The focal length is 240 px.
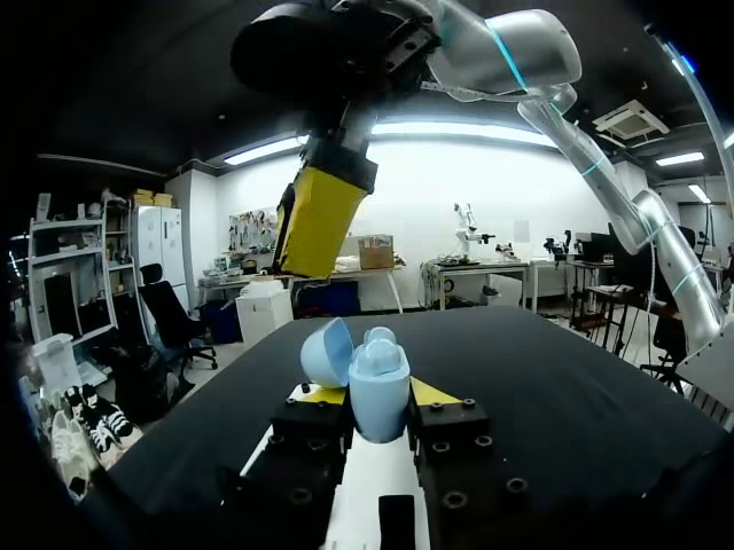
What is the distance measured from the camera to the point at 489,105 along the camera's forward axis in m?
2.224

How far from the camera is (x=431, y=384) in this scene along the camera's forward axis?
30.8 cm

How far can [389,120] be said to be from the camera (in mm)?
2356

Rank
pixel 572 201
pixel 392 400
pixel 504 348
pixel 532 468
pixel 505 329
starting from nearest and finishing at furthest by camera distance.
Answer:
pixel 392 400
pixel 532 468
pixel 504 348
pixel 505 329
pixel 572 201

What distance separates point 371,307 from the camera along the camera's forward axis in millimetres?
3216

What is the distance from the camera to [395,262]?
8.331 ft

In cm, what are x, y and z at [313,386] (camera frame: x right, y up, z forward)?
(-9.6, -13.4, 30.3)

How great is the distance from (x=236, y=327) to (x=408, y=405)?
10.118 feet

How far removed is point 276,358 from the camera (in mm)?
419

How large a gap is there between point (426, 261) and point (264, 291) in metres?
1.932

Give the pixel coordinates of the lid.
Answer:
[326,350]

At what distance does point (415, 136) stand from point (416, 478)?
3.530m

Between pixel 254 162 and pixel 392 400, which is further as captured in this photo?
pixel 254 162

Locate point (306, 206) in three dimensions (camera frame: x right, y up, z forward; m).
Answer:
(-0.027, 0.028, 0.078)

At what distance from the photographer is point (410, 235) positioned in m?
3.017

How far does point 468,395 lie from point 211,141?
416.4 centimetres

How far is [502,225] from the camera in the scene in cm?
286.5

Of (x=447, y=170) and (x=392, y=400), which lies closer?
(x=392, y=400)
